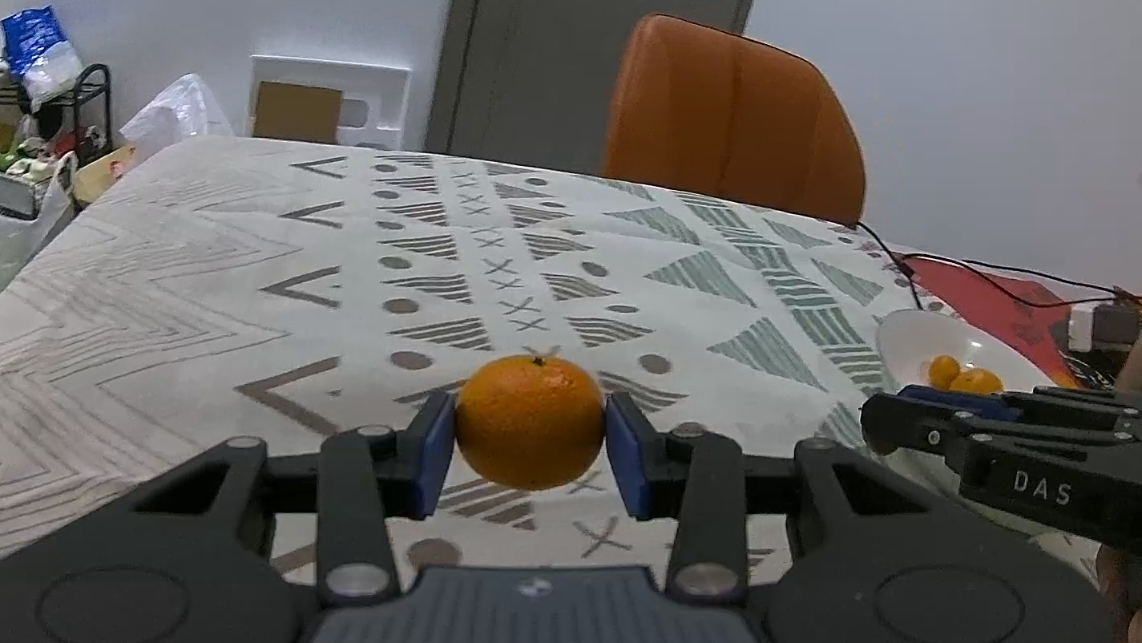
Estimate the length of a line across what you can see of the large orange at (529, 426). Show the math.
True size ≈ 3.3 cm
Edges: (529, 355), (529, 489)
Size in the image = 489 - 355 = 134 px
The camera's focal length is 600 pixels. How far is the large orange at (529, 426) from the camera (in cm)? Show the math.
Distance = focal length · true size / size in the image = 600 · 3.3 / 134 = 14.8 cm
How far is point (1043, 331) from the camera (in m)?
0.51
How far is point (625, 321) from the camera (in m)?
0.33
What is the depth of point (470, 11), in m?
1.51
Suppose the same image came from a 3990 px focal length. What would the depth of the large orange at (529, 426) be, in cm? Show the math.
Distance = focal length · true size / size in the image = 3990 · 3.3 / 134 = 98.3 cm
